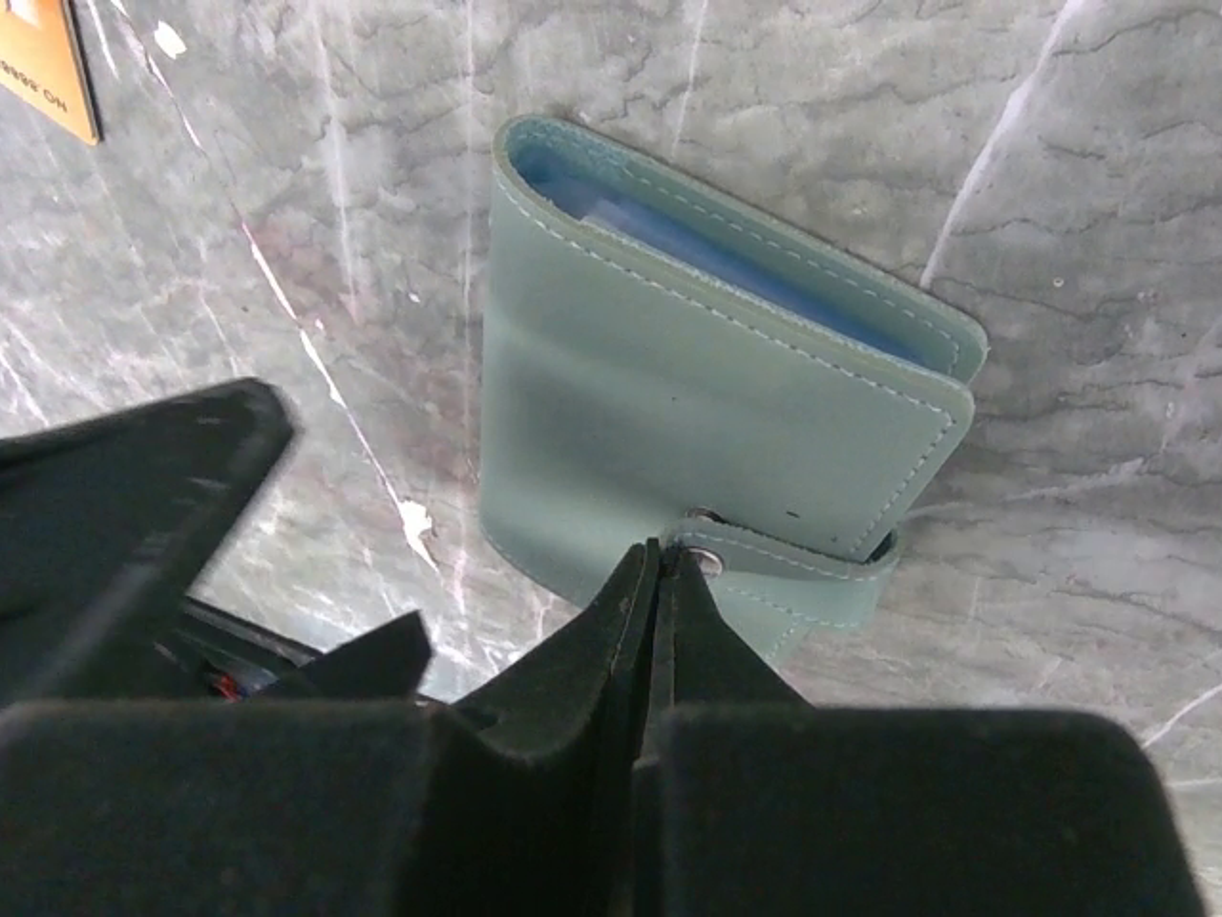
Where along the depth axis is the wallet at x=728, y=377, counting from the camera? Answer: Approximately 0.128 m.
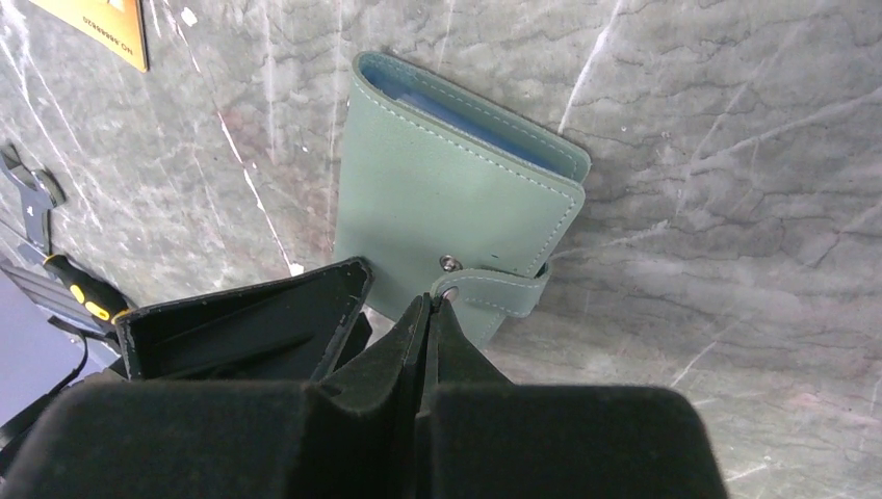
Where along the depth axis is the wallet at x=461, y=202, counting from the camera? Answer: Approximately 0.139 m.
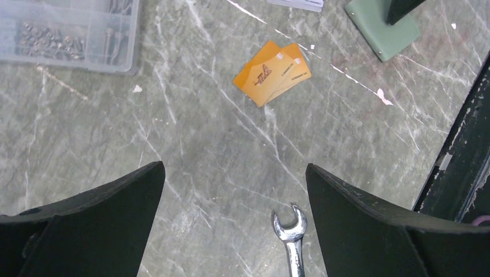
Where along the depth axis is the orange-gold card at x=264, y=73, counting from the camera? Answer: Approximately 0.358 m.
